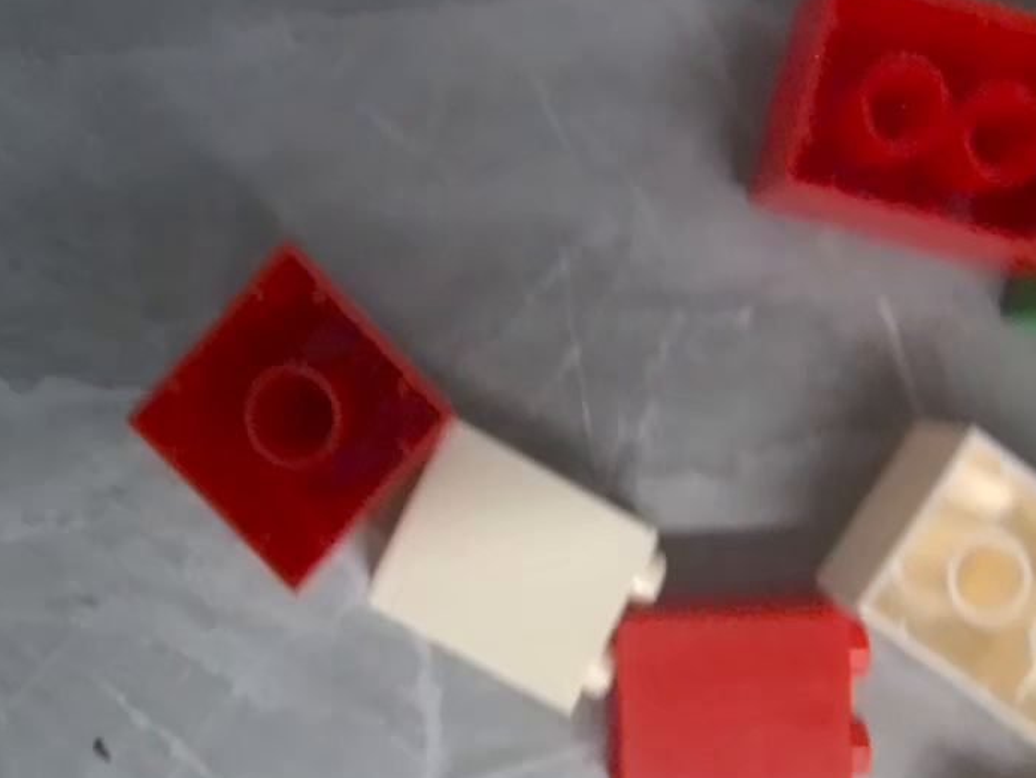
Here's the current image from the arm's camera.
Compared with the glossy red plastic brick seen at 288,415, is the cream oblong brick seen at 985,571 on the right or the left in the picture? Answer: right
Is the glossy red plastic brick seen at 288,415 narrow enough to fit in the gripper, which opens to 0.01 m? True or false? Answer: false
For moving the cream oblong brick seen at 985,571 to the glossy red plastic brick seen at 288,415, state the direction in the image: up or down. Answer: up
